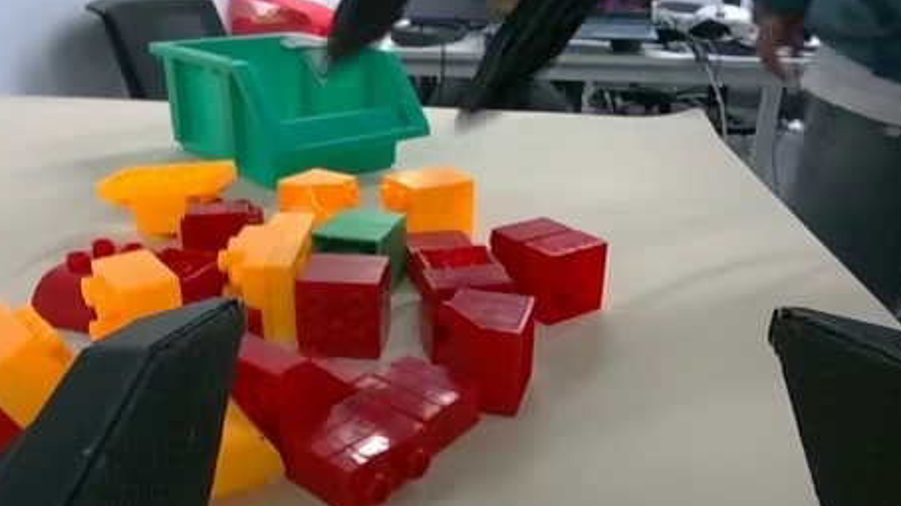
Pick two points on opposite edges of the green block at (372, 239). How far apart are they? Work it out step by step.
True size ≈ 4.0 cm
Edges: (331, 220), (405, 254)
Size in the image = √((405 − 331)² + (254 − 220)²) = 81 px
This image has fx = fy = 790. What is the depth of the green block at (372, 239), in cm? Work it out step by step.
Distance from the camera = focal length × true size ÷ size in the image = 790 × 4.0 ÷ 81 = 39.0 cm
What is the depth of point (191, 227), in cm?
39.9
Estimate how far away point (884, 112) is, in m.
0.88
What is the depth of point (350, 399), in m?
0.26
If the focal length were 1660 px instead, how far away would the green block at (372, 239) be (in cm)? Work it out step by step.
Distance from the camera = focal length × true size ÷ size in the image = 1660 × 4.0 ÷ 81 = 82.0 cm
